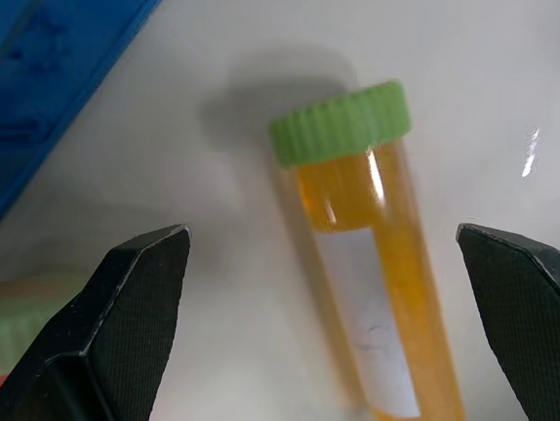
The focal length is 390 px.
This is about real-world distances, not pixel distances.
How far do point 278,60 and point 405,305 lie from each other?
0.254ft

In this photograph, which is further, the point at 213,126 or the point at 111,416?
the point at 213,126

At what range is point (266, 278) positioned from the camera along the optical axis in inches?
4.92

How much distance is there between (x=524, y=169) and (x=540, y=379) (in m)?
0.071

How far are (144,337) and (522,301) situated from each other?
7.2 centimetres

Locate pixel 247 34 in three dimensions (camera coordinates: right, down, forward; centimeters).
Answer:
(-0.9, -5.1, 11.0)

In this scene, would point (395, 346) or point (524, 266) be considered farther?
point (395, 346)

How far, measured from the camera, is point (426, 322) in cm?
10.7

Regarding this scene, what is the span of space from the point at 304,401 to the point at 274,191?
2.92 inches

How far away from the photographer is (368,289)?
0.340 ft

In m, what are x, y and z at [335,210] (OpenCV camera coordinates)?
(0.014, 0.000, 0.099)

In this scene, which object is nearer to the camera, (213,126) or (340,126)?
(340,126)

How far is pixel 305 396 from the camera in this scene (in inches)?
5.25

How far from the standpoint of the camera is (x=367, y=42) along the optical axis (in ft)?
0.359

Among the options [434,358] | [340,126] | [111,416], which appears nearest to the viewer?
[111,416]

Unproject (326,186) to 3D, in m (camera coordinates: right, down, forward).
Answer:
(0.012, -0.006, 0.098)

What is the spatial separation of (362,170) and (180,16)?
68mm

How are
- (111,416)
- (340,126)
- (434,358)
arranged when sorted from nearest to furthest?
(111,416) < (340,126) < (434,358)

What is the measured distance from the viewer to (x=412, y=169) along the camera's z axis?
117mm

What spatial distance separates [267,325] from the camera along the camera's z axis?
0.419 feet

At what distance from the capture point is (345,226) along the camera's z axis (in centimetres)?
9.9

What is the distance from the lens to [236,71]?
0.367 ft

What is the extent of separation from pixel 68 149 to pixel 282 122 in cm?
6.8
